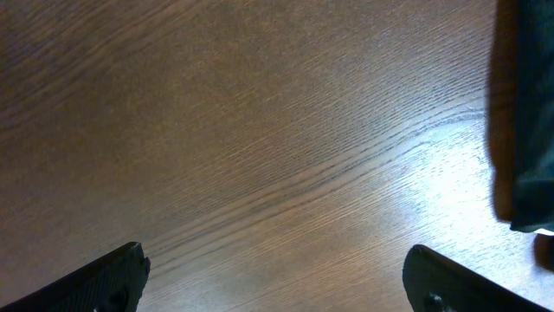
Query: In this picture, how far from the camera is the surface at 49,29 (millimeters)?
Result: approximately 194 mm
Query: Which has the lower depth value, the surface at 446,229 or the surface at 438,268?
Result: the surface at 438,268
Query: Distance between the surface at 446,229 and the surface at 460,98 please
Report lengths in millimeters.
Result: approximately 119 mm
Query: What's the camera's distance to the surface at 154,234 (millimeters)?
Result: approximately 248 mm
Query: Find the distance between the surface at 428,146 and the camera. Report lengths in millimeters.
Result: approximately 229 mm
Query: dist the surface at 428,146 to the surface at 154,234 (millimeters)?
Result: approximately 246 mm
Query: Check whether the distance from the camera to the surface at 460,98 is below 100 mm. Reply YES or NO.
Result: NO
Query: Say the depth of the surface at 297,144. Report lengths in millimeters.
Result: approximately 225 mm
